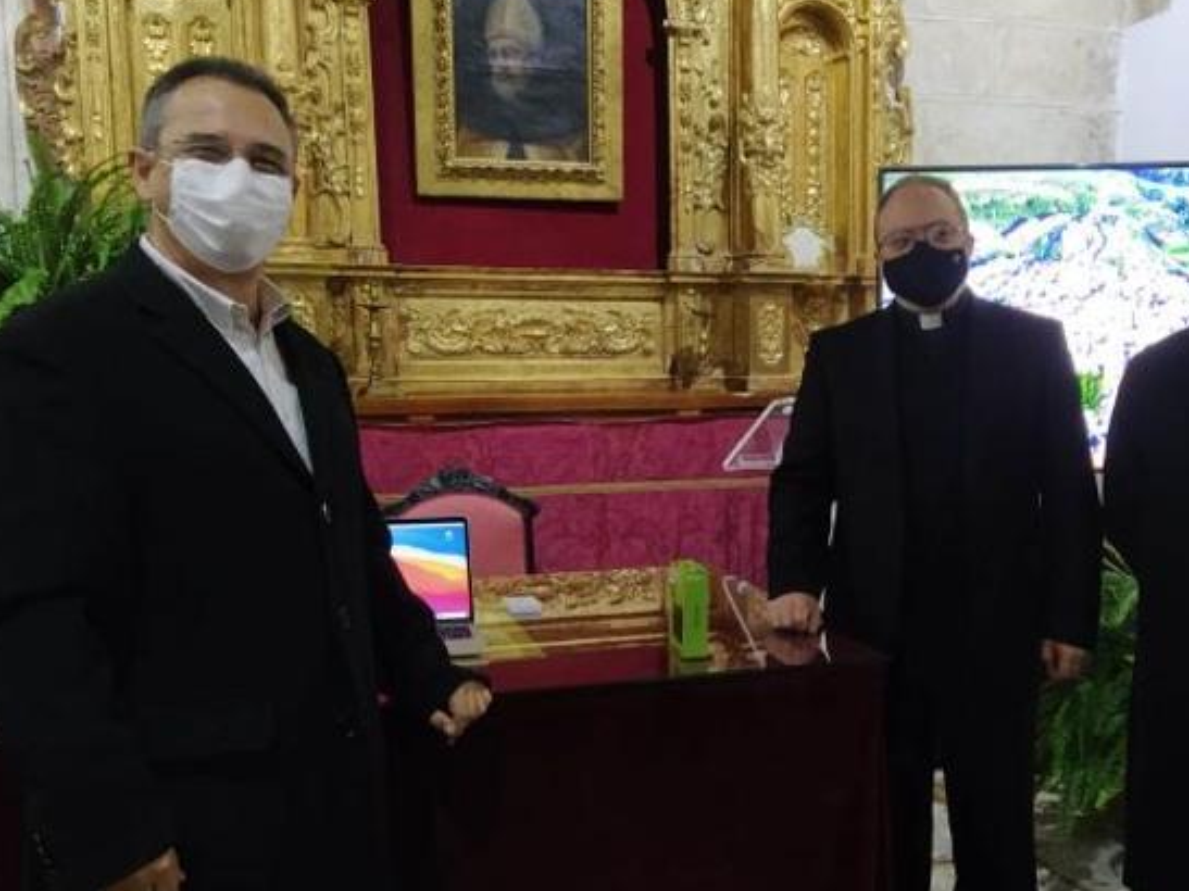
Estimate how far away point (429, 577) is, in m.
2.262
